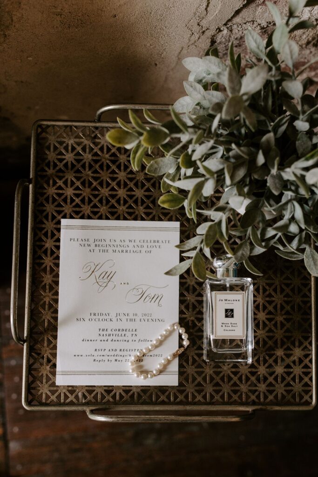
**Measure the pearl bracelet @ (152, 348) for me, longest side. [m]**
Around 0.074 m, longest side.

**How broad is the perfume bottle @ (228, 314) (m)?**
Probably around 0.051 m.

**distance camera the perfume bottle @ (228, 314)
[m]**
Maybe 0.572 m.

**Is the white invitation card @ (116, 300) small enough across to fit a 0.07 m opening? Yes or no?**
No.

